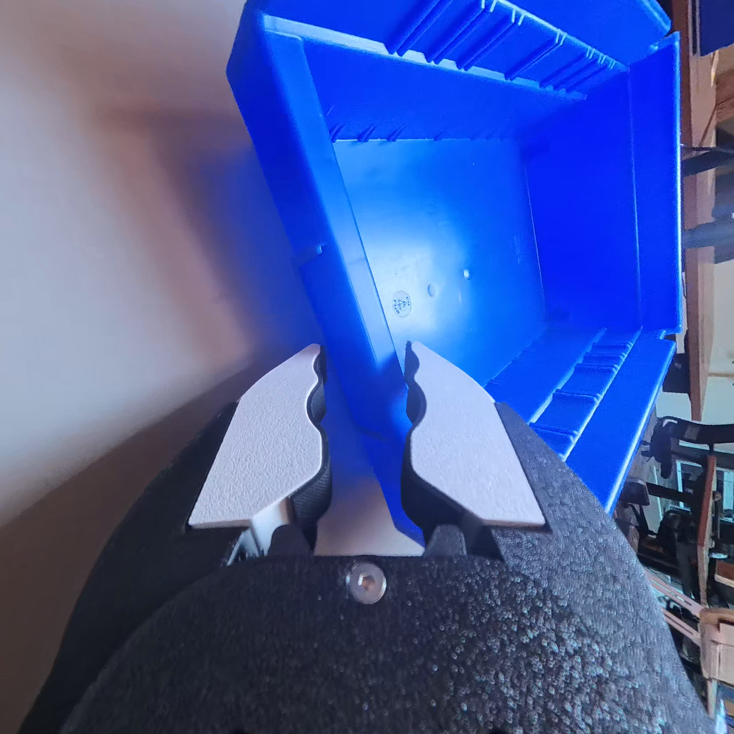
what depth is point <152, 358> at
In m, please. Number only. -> 0.115
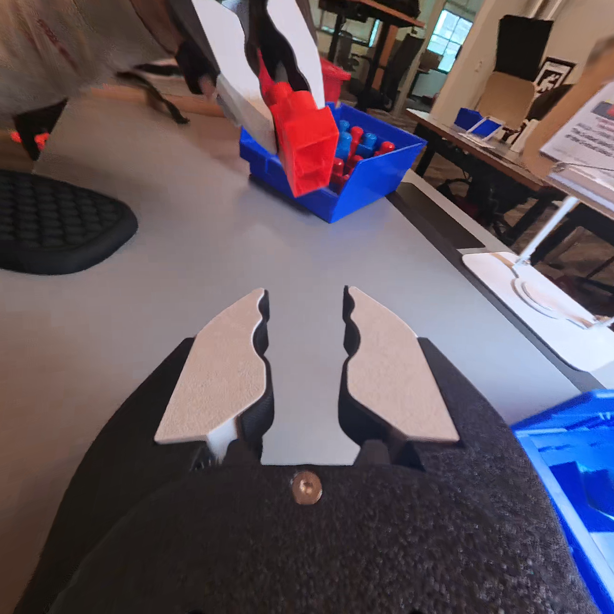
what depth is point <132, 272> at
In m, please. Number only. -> 0.259
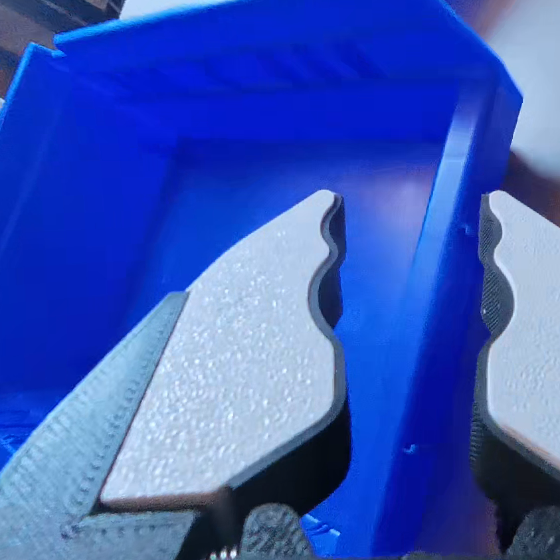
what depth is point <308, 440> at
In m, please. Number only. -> 0.072
